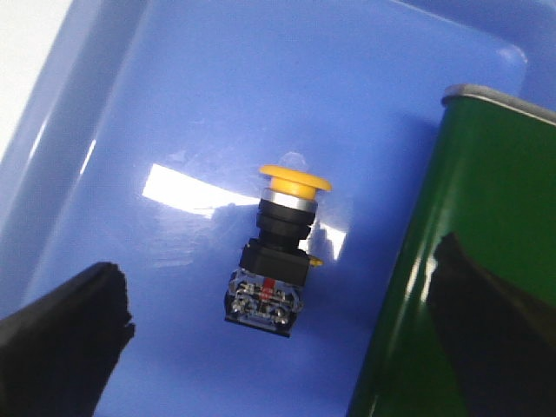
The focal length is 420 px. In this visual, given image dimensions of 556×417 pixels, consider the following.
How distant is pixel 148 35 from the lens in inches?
9.47

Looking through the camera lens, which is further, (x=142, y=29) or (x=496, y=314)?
(x=142, y=29)

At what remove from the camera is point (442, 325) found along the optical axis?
99 mm

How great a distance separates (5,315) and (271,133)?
165 millimetres

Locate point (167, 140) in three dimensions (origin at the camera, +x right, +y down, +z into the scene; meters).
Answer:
(-0.062, -0.027, 0.238)

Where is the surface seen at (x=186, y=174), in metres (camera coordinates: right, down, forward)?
(-0.051, -0.008, 0.237)

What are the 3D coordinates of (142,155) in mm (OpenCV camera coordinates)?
(-75, -19, 236)

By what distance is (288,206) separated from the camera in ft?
0.681

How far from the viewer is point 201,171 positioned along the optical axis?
238 mm

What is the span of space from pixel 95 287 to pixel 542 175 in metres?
0.174

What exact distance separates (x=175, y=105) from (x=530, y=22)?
20.0cm

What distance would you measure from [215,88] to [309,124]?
0.058 metres

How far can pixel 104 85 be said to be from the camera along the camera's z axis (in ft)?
0.752

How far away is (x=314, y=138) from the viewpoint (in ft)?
0.799

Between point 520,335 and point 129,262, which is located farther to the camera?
point 129,262

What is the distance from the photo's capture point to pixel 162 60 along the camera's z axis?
24.2cm

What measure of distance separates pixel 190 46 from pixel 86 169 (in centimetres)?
9.0

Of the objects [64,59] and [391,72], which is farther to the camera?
[391,72]

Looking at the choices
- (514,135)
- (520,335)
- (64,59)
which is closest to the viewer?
(520,335)

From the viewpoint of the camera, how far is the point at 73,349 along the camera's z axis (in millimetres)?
77

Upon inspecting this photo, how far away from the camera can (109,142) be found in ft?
0.769

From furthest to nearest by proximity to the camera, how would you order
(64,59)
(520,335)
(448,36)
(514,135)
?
(448,36), (64,59), (514,135), (520,335)

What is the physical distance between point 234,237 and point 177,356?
6.9cm
